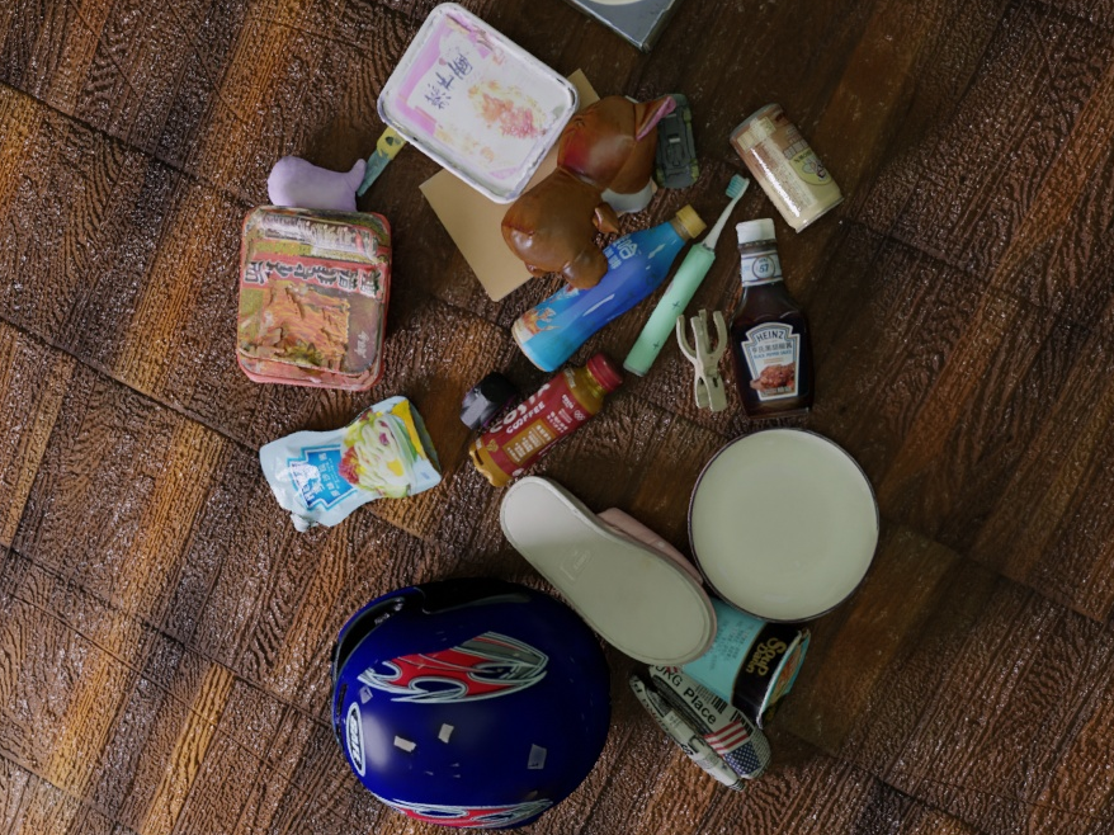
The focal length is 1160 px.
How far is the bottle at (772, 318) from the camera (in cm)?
115.1
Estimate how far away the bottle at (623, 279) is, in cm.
116.8
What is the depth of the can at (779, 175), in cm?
112.1
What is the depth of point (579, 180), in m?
1.06
